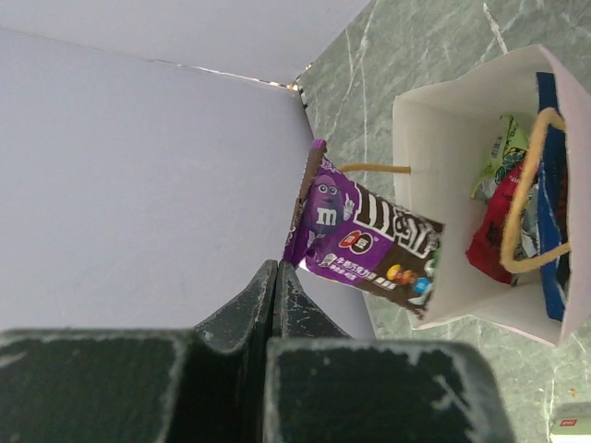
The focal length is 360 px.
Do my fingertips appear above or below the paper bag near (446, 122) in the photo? In the photo, the fingertips are below the paper bag near (446, 122).
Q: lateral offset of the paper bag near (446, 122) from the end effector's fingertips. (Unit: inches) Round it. That's 4 in right.
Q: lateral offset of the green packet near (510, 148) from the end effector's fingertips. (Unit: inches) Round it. That's 7 in right.
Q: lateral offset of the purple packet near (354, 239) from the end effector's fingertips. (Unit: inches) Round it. That's 1 in right.
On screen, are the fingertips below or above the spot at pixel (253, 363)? The fingertips appear above the spot at pixel (253, 363) in the photo.
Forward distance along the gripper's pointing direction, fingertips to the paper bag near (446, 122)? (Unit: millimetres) 156 mm from the fingertips.
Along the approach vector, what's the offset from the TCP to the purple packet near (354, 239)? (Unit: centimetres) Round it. Approximately 2 cm.
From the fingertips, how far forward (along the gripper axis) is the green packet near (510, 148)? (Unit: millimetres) Around 166 mm to go.
